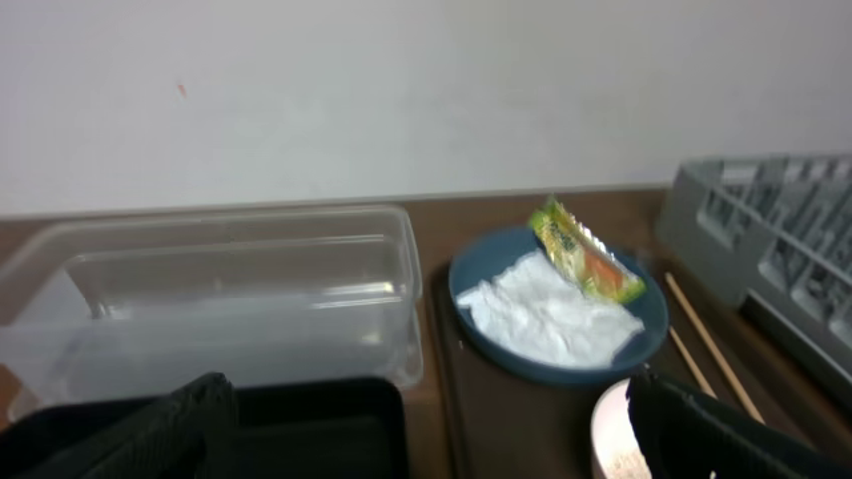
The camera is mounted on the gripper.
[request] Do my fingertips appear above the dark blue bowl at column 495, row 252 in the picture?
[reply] no
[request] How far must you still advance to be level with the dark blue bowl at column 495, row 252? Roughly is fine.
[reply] 36 centimetres
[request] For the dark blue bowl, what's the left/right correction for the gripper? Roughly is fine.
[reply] right: 7 centimetres
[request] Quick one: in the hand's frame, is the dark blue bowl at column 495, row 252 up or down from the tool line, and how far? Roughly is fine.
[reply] down: 15 centimetres
